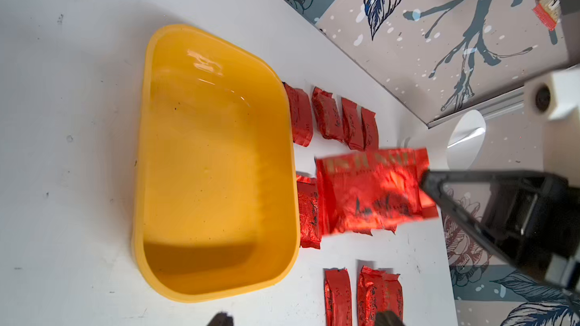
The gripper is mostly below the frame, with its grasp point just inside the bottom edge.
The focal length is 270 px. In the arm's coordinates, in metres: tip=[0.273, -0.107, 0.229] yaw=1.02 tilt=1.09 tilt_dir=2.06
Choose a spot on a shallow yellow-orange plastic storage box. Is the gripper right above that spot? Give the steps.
Shallow yellow-orange plastic storage box: at (216, 230)
Where the gripper would land: (136, 303)
Offset right in the picture ≈ 0.063 m
Offset up in the picture ≈ 0.067 m
Picture right, in the arm's axes = (cos(yaw), sin(yaw)) = (cos(1.02), sin(1.02)) = (0.523, 0.852)
Picture up, in the arm's axes = (-sin(yaw), cos(yaw)) = (-0.852, 0.523)
Move = offset right × picture right + offset up × picture up = 0.063 × (0.523, 0.852) + 0.067 × (-0.852, 0.523) = (-0.024, 0.089) m
Goal = tip + move = (0.273, -0.107) + (-0.024, 0.089) = (0.249, -0.018) m
Length of the move = √((-0.024)² + 0.089²) = 0.092 m
Lined up (within 0.02 m)? 0.092 ≥ 0.02, so no
